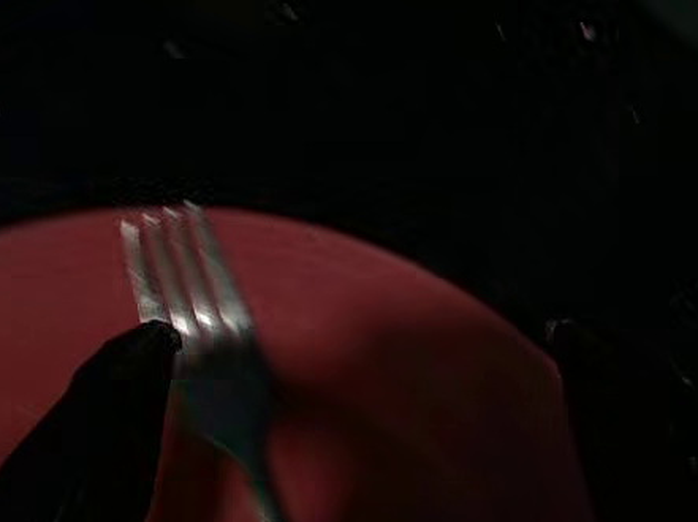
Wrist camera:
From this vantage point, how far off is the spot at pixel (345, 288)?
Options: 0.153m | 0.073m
0.153m
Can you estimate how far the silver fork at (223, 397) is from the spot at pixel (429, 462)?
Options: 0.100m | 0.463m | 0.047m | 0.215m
0.047m
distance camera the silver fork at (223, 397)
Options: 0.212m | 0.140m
0.140m
